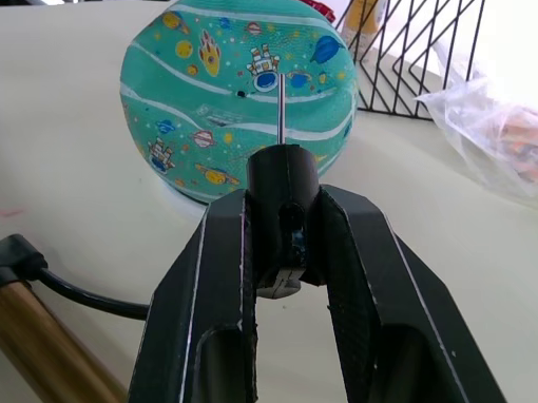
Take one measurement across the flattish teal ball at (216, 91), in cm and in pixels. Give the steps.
Actual size ≈ 15.3 cm
Endpoints: (126, 115), (350, 58)
Size in the image = sqrt((350 - 126)^2 + (115 - 58)^2) = 231 px
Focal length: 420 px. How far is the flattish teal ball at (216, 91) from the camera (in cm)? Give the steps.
Depth = focal length * actual size / size in the image = 420 * 15.3 / 231 = 27.8 cm
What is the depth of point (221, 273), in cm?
6.7
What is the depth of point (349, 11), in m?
0.64
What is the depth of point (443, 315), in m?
0.06
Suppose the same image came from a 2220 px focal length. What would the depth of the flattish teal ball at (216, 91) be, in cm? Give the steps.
Depth = focal length * actual size / size in the image = 2220 * 15.3 / 231 = 147.0 cm
